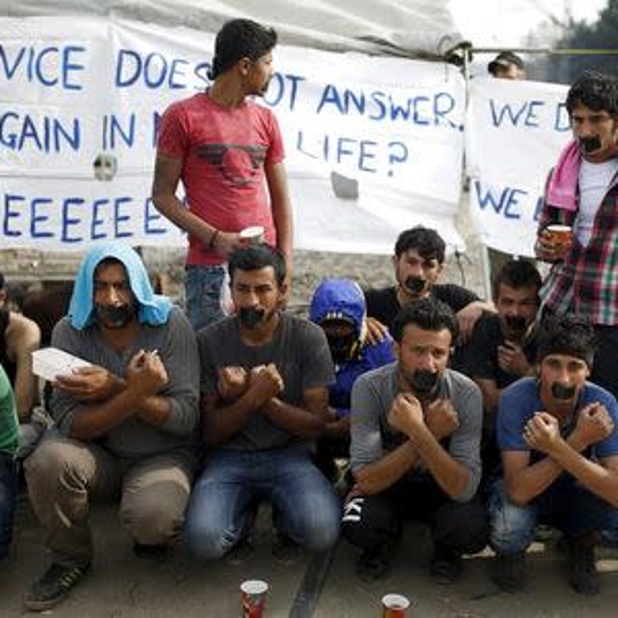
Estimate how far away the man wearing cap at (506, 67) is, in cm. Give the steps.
Edge pixels: (487, 65), (524, 65)
Real size ≈ 26.4 cm
Apparent size = 524 - 487 = 37 px
Focal length ≈ 930 px
Distance = focal length × real size / apparent size = 930 × 26.4 / 37 = 663.6 cm
